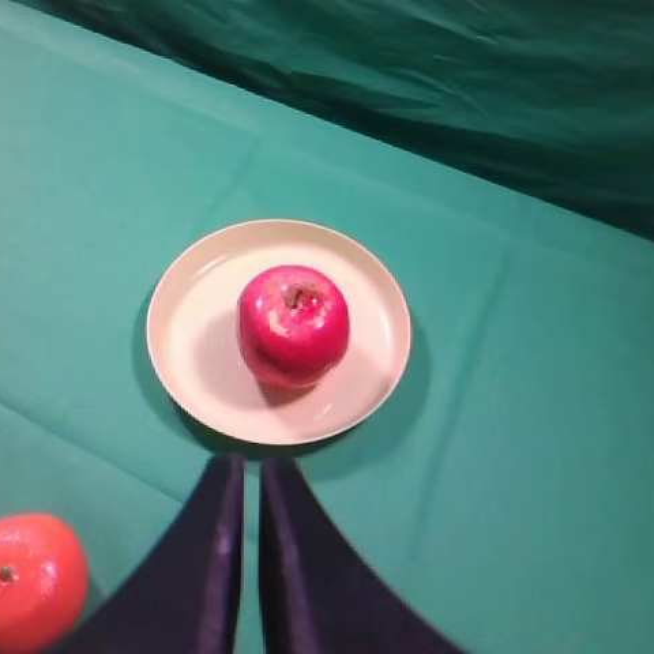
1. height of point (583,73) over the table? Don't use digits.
four inches
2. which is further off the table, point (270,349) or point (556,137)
point (270,349)
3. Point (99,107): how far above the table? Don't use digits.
zero inches
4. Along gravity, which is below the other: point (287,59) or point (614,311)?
point (614,311)
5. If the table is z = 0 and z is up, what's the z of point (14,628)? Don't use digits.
two inches
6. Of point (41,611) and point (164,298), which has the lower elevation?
point (164,298)
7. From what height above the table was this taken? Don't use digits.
seventeen inches
